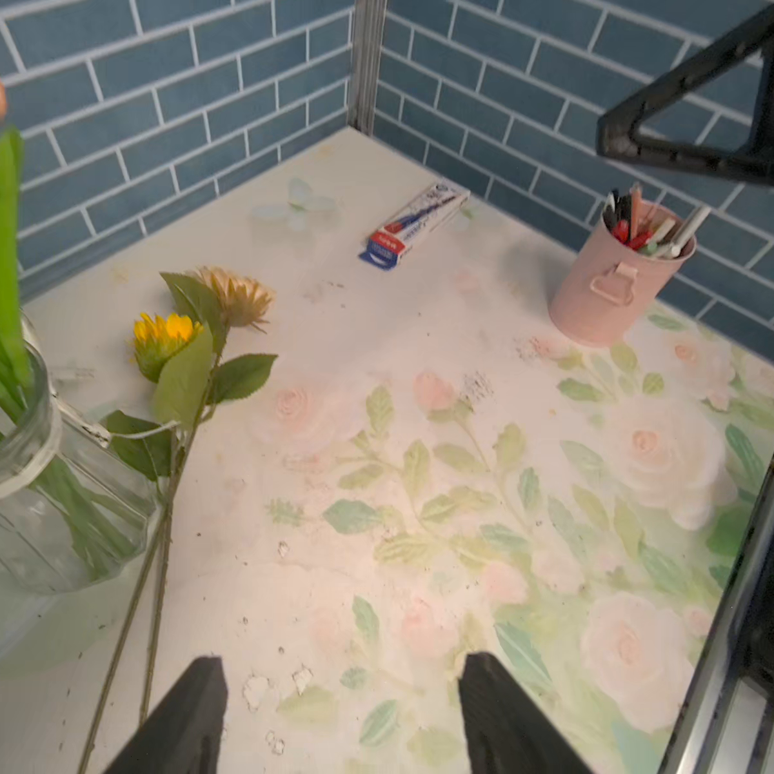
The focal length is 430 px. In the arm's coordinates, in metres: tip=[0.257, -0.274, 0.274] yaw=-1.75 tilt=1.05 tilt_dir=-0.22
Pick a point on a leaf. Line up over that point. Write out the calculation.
Leaf: pixel (353, 517)
Going straight down, the gripper lands at: (316, 699)
Error right in the image ≈ 0.028 m
Error up in the image ≈ 0.129 m
Image right, in the arm's axes = (cos(yaw), sin(yaw)) = (cos(-1.75), sin(-1.75)) = (-0.178, -0.984)
Image up, in the arm's axes = (-sin(yaw), cos(yaw)) = (0.984, -0.178)
Move = error right · image right + error up · image up = 0.028 · (-0.178, -0.984) + 0.129 · (0.984, -0.178) = (0.122, -0.051) m
Goal = tip + move = (0.257, -0.274) + (0.122, -0.051) = (0.379, -0.325) m
Distance to move = √(0.122² + (-0.051)²) = 0.132 m
Already lined up (within 0.02 m)? 0.132 ≥ 0.02, so no
